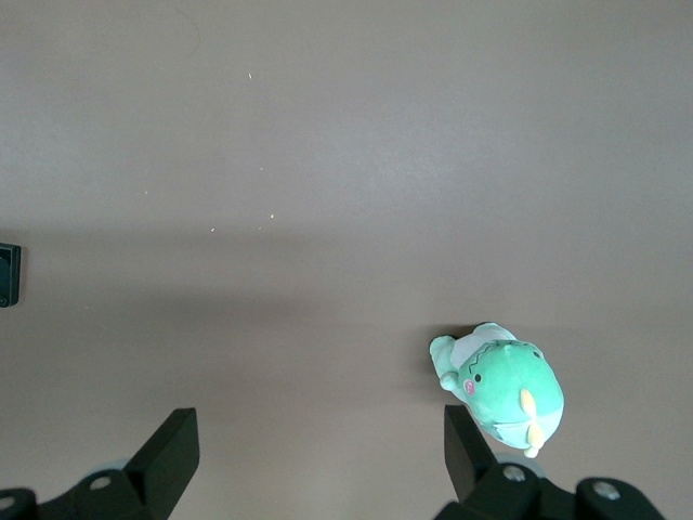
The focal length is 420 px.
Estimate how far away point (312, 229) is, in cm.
56.2
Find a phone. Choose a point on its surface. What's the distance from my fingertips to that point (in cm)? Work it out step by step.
Where the fingertips would meet: pixel (321, 414), depth: about 16.4 cm
Phone: pixel (8, 274), depth: about 54.6 cm
Forward = object depth - fingertip depth = 54.6 - 16.4 = 38.2 cm
Right of the fingertips: about -43.8 cm
Down from the fingertips: about -4.3 cm
Distance = sqrt(forward^2 + right^2 + down^2) = sqrt(38.2^2 + (-43.8)^2 + (-4.3)^2) = 58.3 cm
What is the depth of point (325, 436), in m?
0.611
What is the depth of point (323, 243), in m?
0.566
